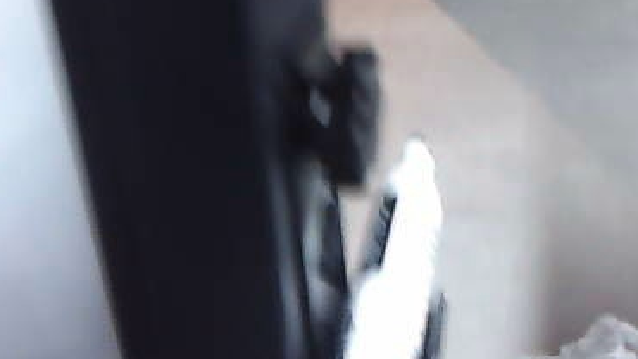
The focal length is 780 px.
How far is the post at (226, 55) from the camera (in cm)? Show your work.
Physical span ≈ 3.6 cm
Edges: (69, 86), (325, 37)
Span in the image = √((325 − 69)² + (86 − 37)²) = 261 px
Distance = focal length × physical span ÷ span in the image = 780 × 3.6 ÷ 261 = 10.8 cm
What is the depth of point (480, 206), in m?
1.63
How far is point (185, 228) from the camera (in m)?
0.11
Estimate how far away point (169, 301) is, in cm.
12.0
